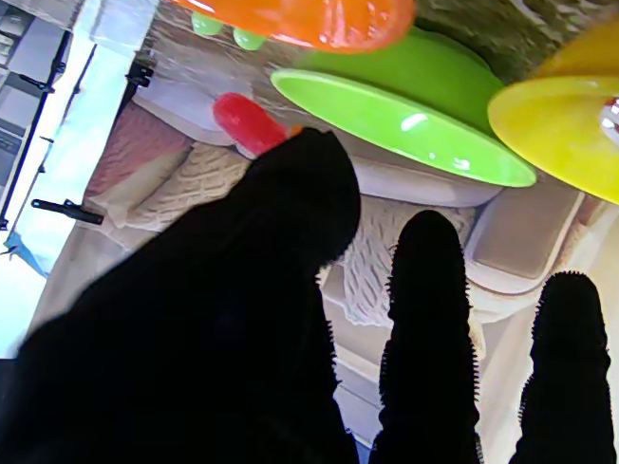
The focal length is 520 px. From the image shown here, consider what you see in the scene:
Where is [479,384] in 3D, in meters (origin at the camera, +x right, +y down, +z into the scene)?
(0.170, 0.152, 0.492)

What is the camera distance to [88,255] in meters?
0.921

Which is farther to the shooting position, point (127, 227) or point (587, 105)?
point (127, 227)

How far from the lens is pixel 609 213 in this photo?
0.491 metres

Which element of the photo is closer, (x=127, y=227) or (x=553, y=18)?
(x=553, y=18)

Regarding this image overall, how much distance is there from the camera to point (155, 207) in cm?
85.2

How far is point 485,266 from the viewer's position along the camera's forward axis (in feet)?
1.723

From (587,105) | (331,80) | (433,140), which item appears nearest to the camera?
(587,105)

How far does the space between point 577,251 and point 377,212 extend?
0.245 meters

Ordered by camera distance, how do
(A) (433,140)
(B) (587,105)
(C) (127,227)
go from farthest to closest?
1. (C) (127,227)
2. (A) (433,140)
3. (B) (587,105)

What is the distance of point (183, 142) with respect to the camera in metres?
0.928

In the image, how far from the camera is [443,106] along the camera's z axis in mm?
208

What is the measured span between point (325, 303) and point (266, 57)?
0.301 m

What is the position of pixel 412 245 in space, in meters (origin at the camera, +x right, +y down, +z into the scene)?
(0.027, 0.003, 0.131)

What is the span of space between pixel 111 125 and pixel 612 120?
82.3cm

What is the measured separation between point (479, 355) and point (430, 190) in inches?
7.94

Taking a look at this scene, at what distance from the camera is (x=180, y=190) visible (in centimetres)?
86.4

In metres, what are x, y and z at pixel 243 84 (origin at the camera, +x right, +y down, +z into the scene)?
(-0.073, -0.175, 0.644)

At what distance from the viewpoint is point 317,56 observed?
21.6cm

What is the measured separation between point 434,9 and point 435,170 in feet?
1.276

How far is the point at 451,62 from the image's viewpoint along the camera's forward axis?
225 mm

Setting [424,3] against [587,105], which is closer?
[587,105]
